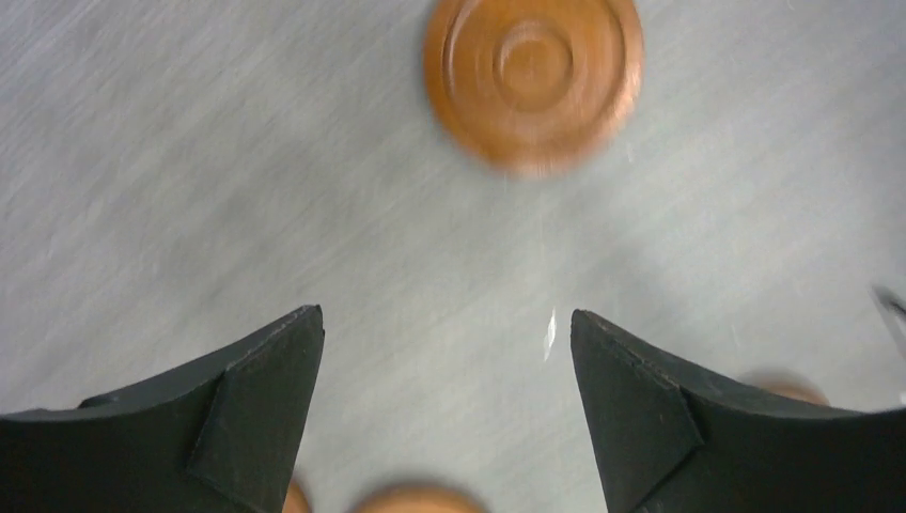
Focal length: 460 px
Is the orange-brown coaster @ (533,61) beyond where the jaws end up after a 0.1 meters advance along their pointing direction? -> Yes
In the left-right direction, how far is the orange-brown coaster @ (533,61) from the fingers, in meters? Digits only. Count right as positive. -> 0.043
